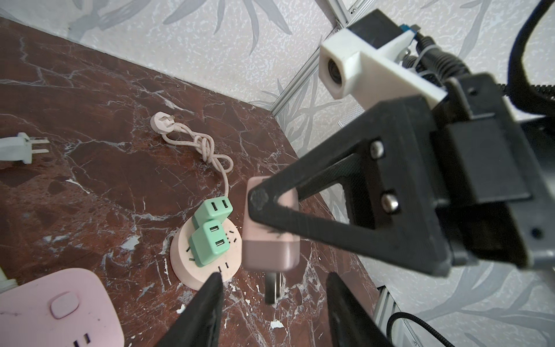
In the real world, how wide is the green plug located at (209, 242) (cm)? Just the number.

5.0

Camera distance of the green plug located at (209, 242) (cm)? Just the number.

23.5

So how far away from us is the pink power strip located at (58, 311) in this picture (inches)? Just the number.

6.2

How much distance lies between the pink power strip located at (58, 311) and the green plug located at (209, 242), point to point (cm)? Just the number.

12.6

